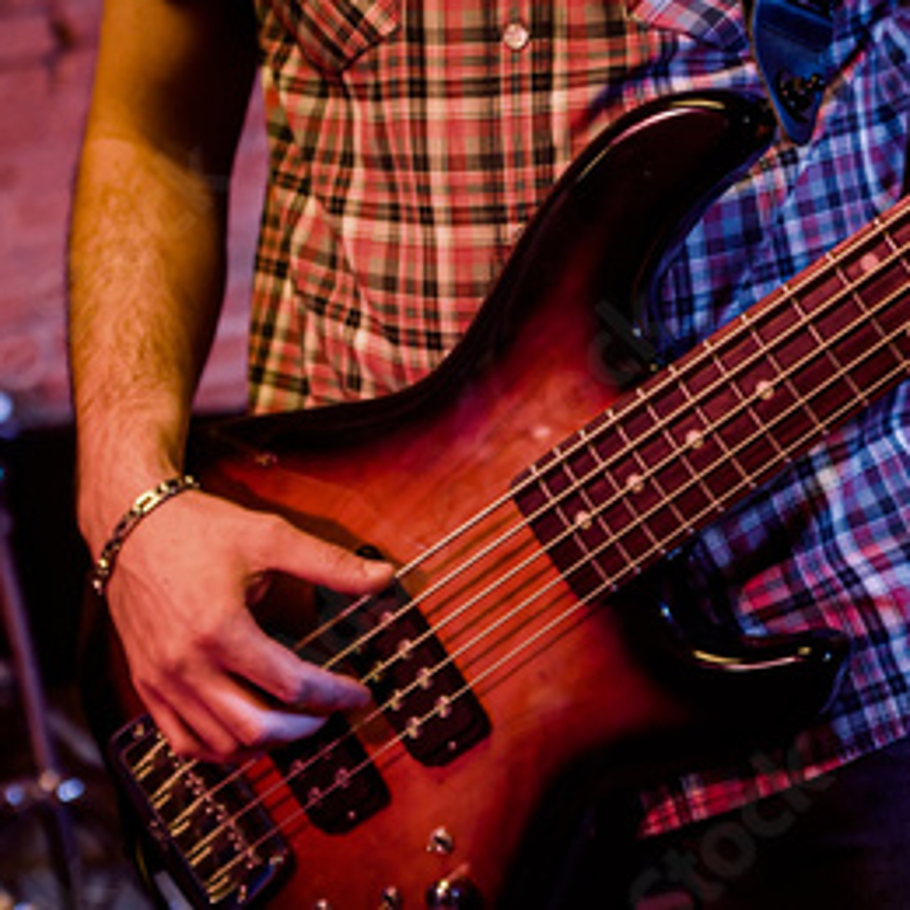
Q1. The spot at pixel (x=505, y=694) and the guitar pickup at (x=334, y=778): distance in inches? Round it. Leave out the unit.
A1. 4

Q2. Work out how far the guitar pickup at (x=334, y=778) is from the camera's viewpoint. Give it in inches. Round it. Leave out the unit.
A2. 27

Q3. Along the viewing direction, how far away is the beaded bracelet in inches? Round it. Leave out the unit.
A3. 27

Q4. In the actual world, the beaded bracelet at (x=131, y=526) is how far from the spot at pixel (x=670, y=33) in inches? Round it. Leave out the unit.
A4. 13

